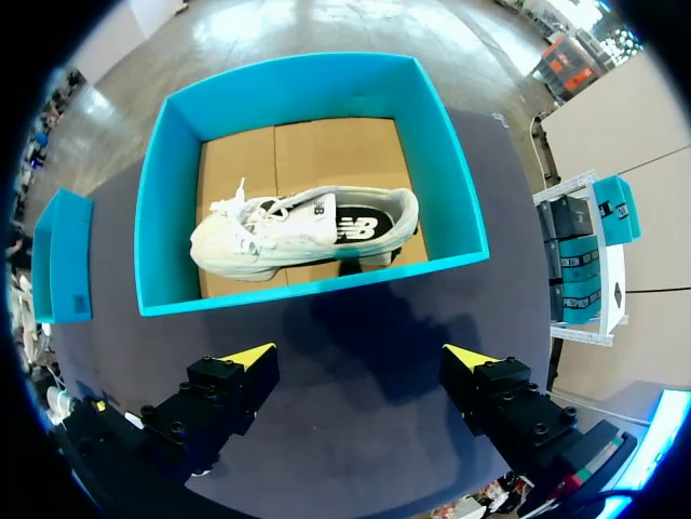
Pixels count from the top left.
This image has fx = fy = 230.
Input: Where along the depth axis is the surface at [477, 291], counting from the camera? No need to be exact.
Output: About 35 centimeters from the camera.
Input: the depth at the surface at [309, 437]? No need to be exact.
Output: It's about 29 centimeters away.
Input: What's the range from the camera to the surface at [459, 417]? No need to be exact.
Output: 33 centimeters, roughly.
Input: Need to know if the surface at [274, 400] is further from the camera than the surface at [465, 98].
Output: No
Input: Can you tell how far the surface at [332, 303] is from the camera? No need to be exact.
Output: I'd say 32 centimeters.
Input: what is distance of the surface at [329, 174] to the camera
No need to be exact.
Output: Maybe 33 centimeters.
